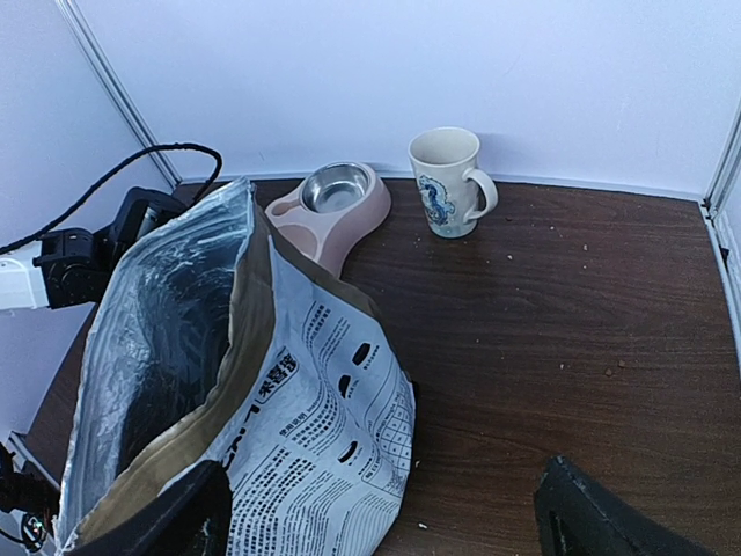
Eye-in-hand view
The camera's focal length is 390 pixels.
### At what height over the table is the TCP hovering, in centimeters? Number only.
32.1

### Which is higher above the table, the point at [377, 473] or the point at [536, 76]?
point at [536, 76]

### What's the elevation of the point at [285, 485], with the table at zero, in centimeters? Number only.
18.8

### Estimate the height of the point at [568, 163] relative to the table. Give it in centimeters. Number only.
2.4

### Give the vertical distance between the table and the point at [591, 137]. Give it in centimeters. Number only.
7.9

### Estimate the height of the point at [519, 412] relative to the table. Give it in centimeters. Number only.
0.0

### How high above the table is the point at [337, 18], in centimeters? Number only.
28.9

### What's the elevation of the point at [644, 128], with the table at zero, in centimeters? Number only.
10.5

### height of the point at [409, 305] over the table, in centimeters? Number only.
0.0

